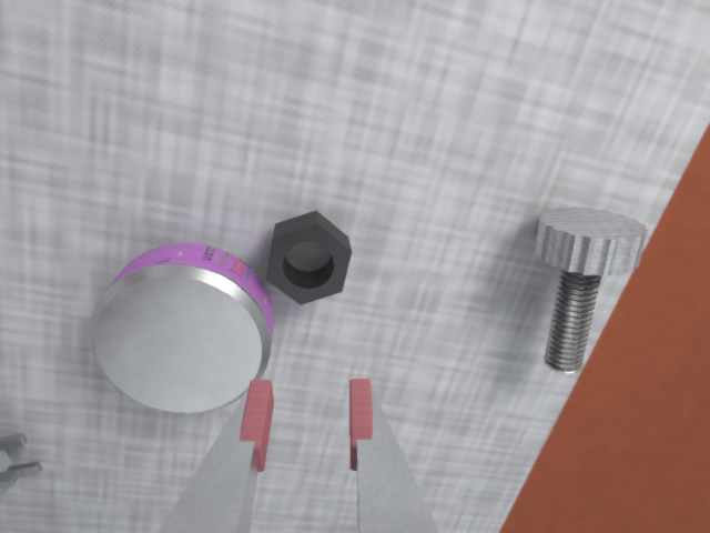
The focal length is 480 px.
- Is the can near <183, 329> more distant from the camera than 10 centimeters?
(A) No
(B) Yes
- (B) Yes
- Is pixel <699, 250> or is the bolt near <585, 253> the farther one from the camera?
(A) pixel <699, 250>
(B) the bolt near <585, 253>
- (A) pixel <699, 250>
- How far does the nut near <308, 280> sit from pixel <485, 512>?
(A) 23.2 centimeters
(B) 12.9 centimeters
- (A) 23.2 centimeters
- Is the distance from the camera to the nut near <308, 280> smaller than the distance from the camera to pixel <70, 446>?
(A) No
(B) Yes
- (B) Yes
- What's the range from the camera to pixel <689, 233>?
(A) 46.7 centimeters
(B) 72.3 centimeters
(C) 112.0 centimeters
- (C) 112.0 centimeters
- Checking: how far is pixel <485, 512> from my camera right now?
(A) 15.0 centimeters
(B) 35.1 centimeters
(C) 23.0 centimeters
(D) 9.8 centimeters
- (B) 35.1 centimeters
